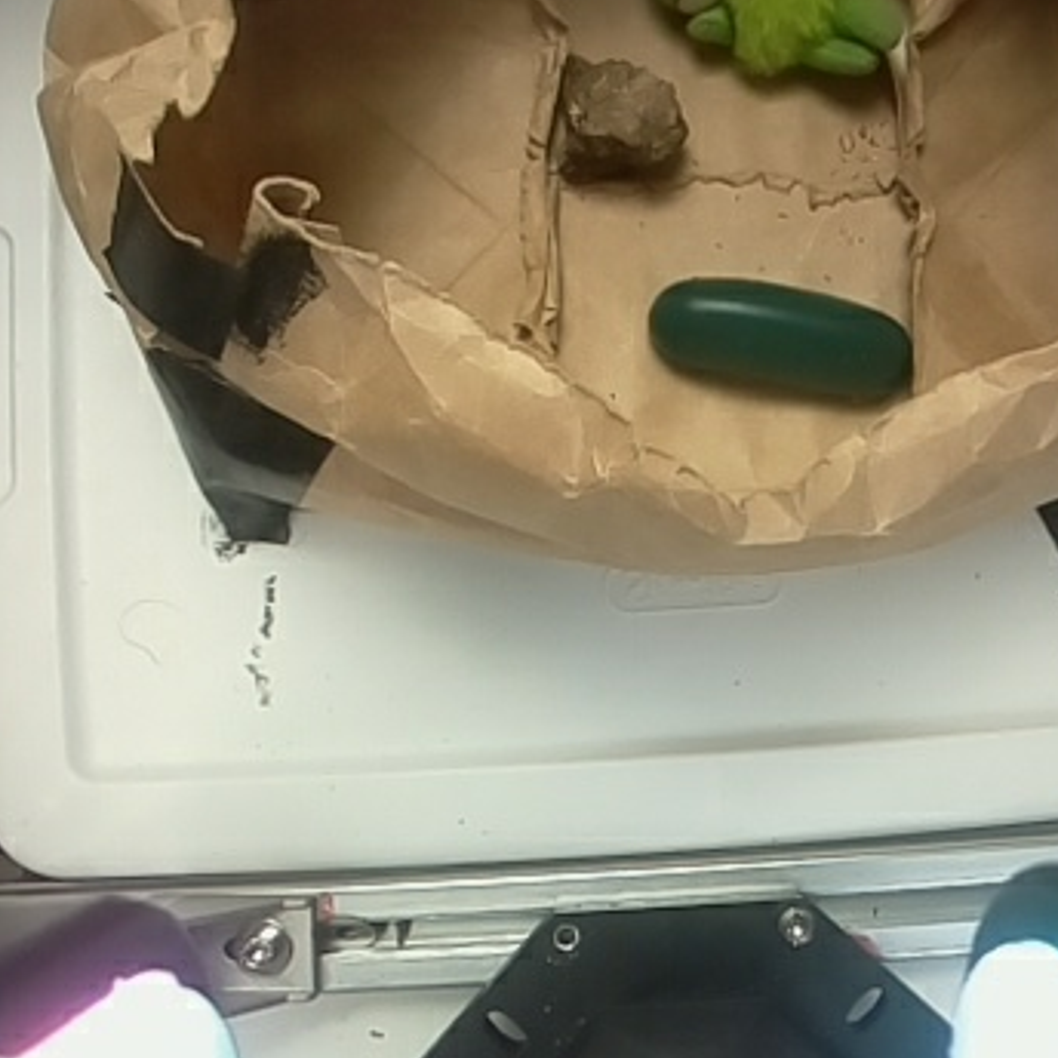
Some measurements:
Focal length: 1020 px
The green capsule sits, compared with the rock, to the right in the photo.
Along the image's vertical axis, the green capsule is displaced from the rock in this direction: down.
